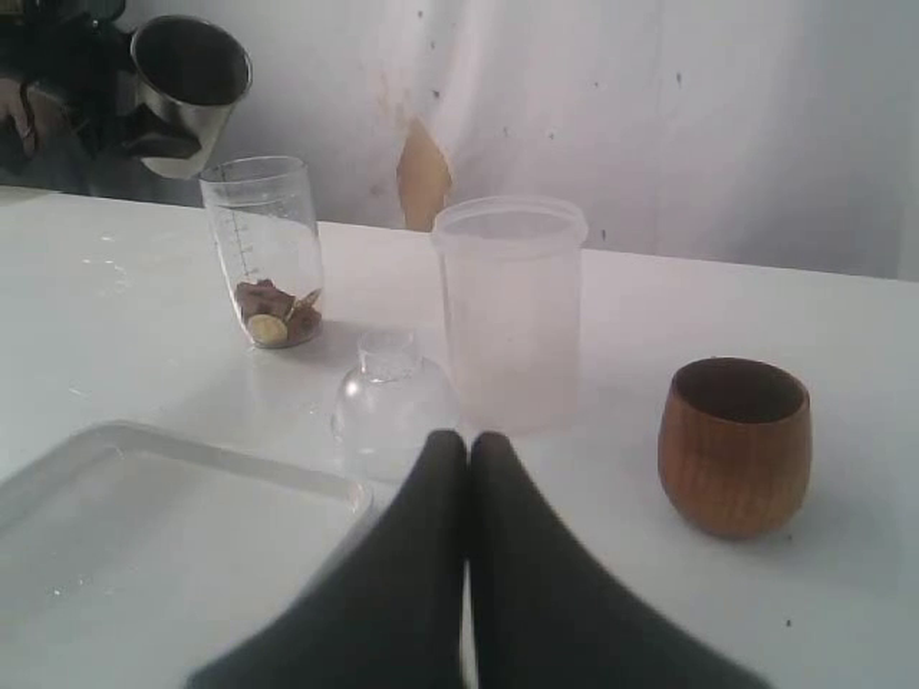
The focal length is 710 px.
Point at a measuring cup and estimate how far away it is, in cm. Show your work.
Pixel: (266, 250)
Edge pixels: (250, 158), (287, 347)
Size in pixels = √((287 − 250)² + (347 − 158)²) = 193 px
True size ≈ 16.0 cm
Distance from the camera = focal length × true size ÷ size in pixels = 710 × 16.0 ÷ 193 = 58.9 cm
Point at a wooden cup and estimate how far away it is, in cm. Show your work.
Pixel: (735, 447)
Edge pixels: (735, 359), (735, 538)
Size in pixels = 538 − 359 = 179 px
True size ≈ 9.5 cm
Distance from the camera = focal length × true size ÷ size in pixels = 710 × 9.5 ÷ 179 = 37.7 cm
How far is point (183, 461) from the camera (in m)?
0.478
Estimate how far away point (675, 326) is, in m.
0.613
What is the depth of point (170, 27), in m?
0.447
